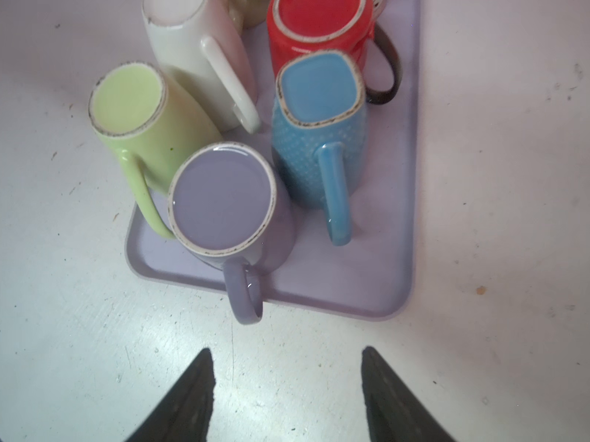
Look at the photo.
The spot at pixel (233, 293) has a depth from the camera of 16 cm.
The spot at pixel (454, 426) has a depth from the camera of 19 cm.
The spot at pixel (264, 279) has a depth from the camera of 23 cm.
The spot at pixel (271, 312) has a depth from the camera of 22 cm.
